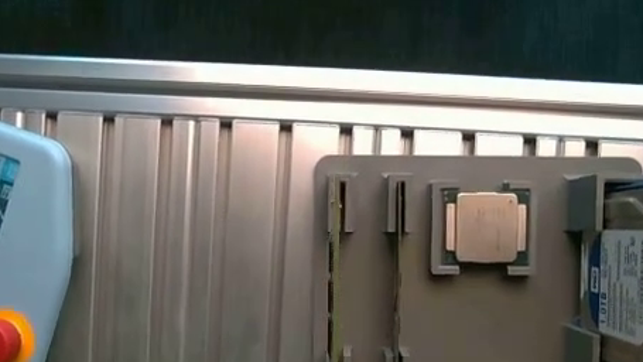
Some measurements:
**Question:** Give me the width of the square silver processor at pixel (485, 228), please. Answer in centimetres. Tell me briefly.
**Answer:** That'd be about 5 centimetres.

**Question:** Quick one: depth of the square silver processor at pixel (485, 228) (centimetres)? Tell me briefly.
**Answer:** 34 centimetres from the camera.

